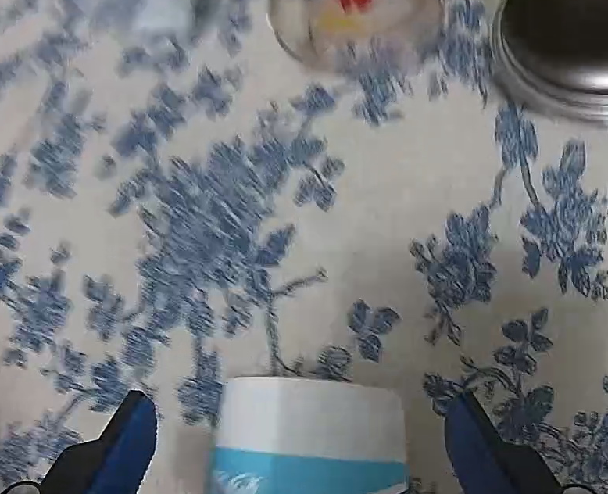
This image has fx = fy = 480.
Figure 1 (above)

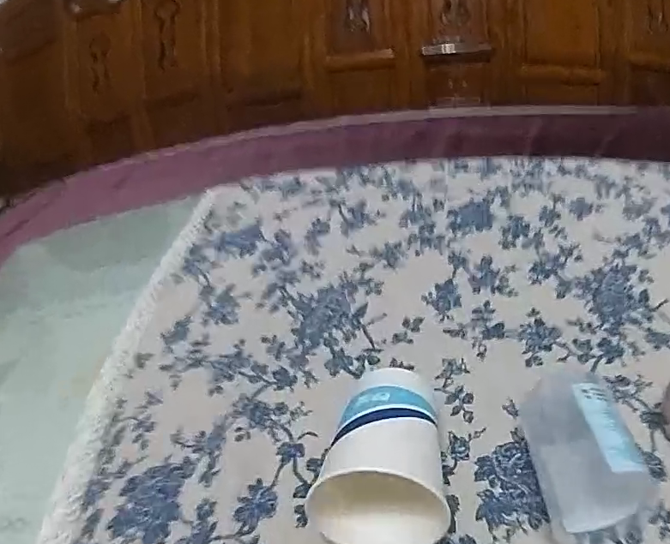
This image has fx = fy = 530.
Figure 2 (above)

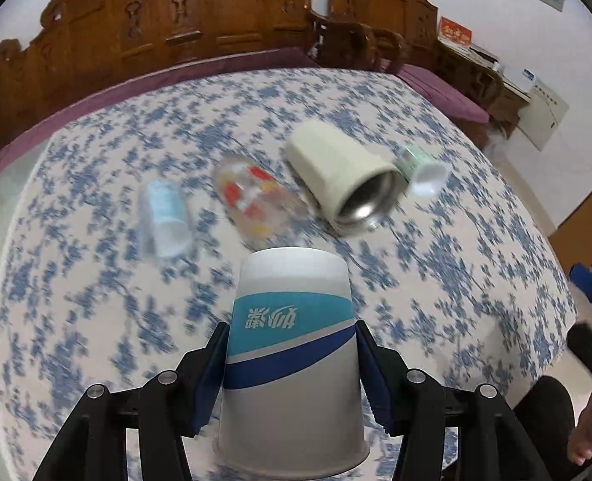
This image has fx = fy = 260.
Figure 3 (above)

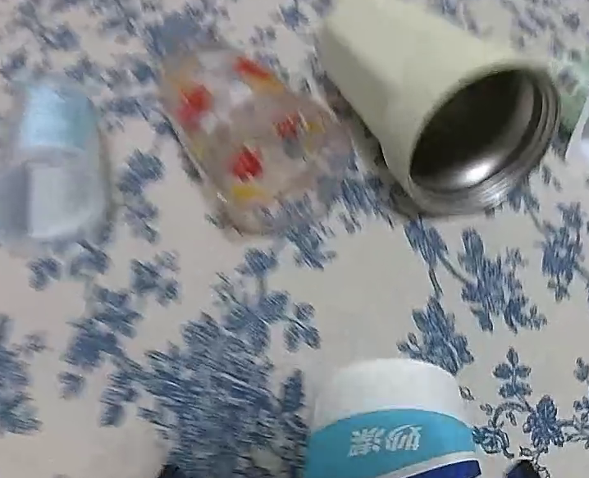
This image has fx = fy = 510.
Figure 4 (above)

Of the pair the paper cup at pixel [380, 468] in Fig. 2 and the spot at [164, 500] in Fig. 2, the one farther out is the spot at [164, 500] in Fig. 2.
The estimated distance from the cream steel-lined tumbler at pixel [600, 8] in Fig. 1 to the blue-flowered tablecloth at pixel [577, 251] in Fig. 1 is 10.2 cm.
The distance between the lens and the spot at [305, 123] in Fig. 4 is 21.5 cm.
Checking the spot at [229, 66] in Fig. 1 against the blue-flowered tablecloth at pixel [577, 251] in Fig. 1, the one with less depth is the blue-flowered tablecloth at pixel [577, 251] in Fig. 1.
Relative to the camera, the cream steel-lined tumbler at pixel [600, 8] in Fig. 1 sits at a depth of 15.2 cm.
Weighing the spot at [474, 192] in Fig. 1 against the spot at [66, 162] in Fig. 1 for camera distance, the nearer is the spot at [474, 192] in Fig. 1.
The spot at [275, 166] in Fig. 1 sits 18.9 cm from the camera.
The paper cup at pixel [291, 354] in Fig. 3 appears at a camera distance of 8.4 cm.
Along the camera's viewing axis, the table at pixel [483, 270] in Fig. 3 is 28.2 cm out.
